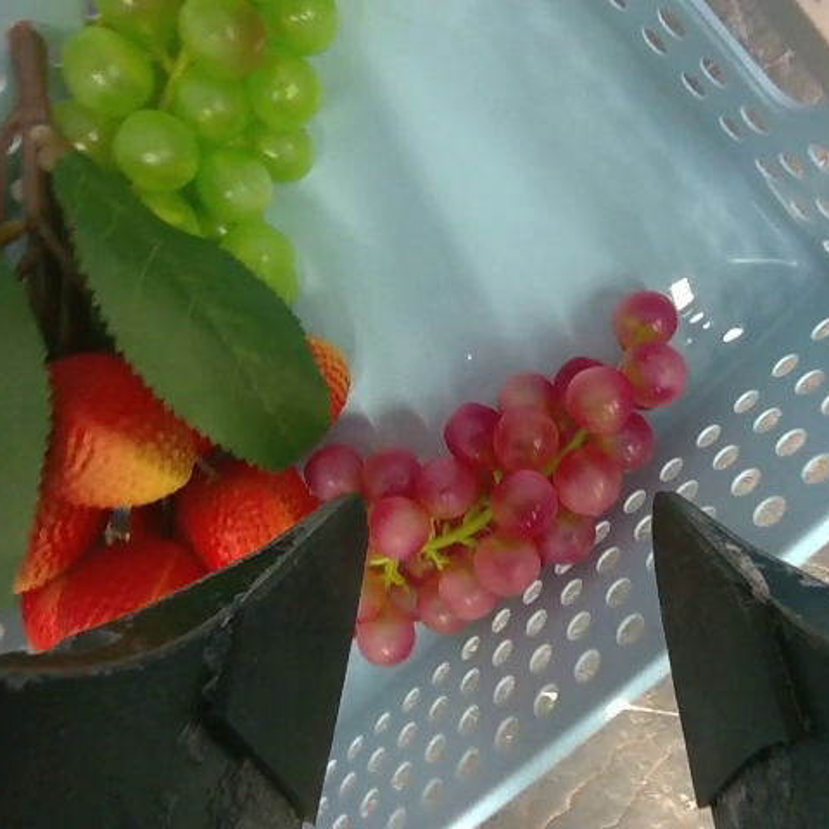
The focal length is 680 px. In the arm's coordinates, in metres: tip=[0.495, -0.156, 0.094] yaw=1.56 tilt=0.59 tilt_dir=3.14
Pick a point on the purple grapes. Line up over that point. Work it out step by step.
Purple grapes: at (541, 458)
Spot straight below the gripper: (507, 451)
Gap right in the picture ≈ 0.009 m
Gap up in the picture ≈ -0.002 m
Picture right, in the arm's axes = (cos(yaw), sin(yaw)) = (cos(1.56), sin(1.56)) = (0.011, 1.000)
Picture up, in the arm's axes = (-sin(yaw), cos(yaw)) = (-1.000, 0.011)
Move = gap right × picture right + gap up × picture up = 0.009 × (0.011, 1.000) + (-0.002) × (-1.000, 0.011) = (0.002, 0.009) m
Target = tip + move = (0.495, -0.156) + (0.002, 0.009) = (0.497, -0.147) m
Length of the move = √(0.002² + 0.009²) = 0.009 m
Lined up before the move (within 0.02 m)? 0.009 < 0.02, so yes
